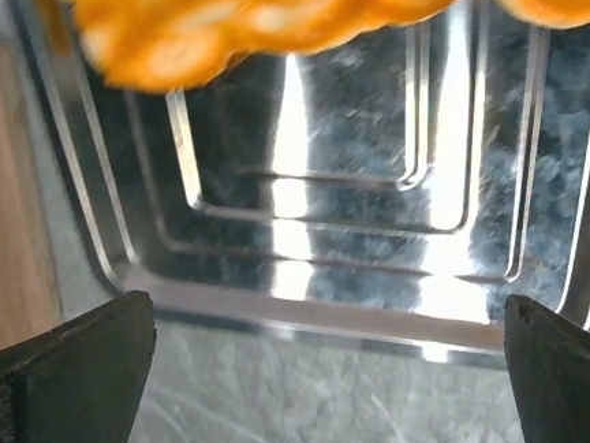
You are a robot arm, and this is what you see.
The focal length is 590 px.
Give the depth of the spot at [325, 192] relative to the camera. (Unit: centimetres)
The spot at [325, 192] appears at a camera distance of 26.6 cm.
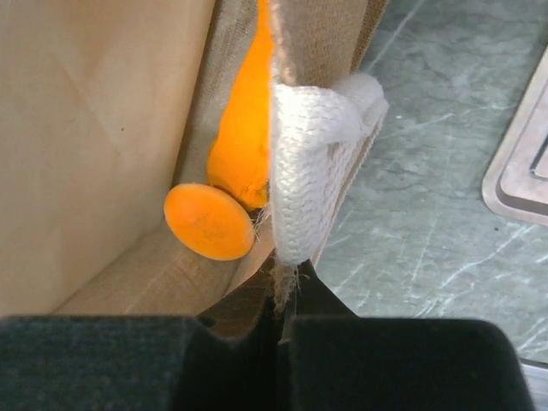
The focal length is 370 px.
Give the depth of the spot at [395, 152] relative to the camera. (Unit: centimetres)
The spot at [395, 152] appears at a camera distance of 34.1 cm.
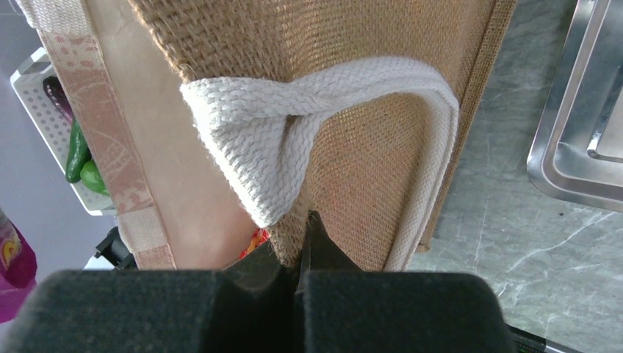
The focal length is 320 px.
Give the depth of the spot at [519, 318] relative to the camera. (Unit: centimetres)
The spot at [519, 318] appears at a camera distance of 37.6 cm.
